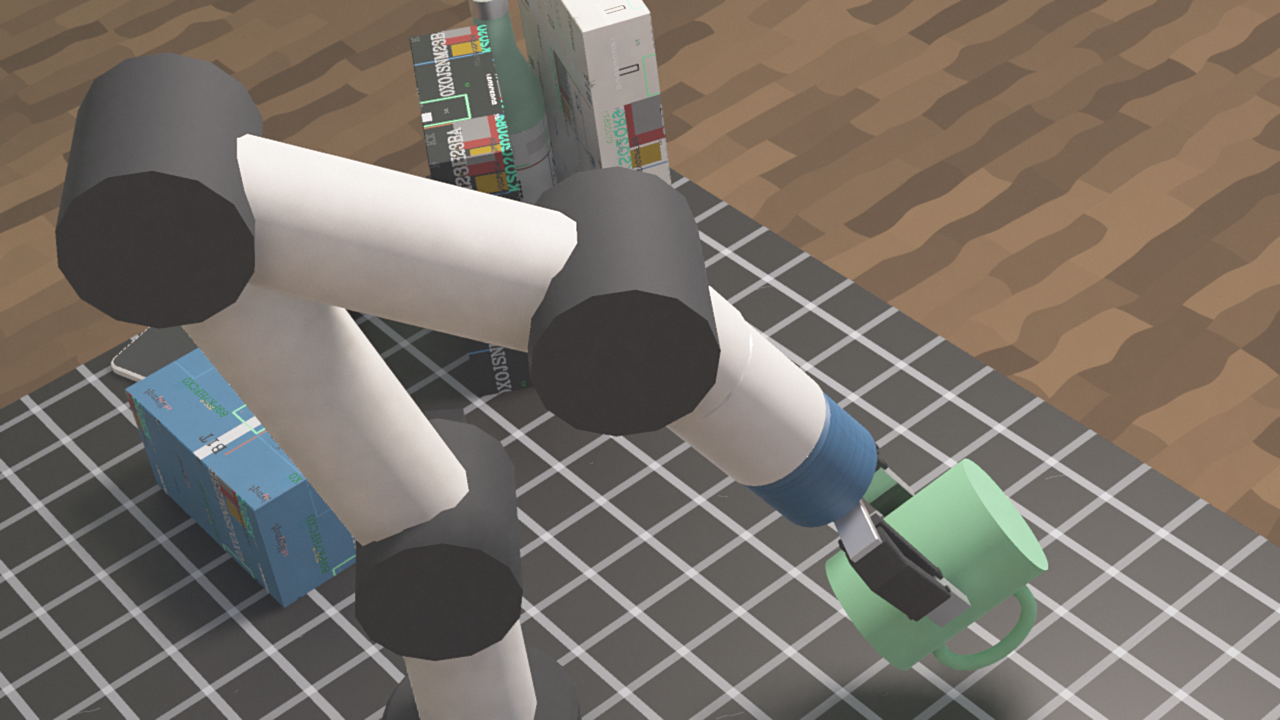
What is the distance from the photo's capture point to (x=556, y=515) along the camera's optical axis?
1578 mm

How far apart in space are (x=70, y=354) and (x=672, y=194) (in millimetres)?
2089

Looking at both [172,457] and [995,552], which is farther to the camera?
[172,457]

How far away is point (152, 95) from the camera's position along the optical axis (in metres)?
1.096

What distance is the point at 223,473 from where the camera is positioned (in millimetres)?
1504

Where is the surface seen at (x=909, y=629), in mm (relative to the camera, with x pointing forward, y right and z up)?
(1323, 164, -164)

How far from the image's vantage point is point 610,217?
3.687 ft

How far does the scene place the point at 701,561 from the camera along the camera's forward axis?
1528mm

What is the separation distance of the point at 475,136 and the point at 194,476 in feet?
1.033

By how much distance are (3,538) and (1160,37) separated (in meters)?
2.269

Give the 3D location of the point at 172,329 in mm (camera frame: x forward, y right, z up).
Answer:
(1778, -382, 25)

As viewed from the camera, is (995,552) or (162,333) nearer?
(995,552)

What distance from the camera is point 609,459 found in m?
1.616

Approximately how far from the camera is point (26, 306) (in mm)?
3177

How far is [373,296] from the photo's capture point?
1.108 metres

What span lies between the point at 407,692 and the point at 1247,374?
65.61 inches

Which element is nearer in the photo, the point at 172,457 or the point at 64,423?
the point at 172,457
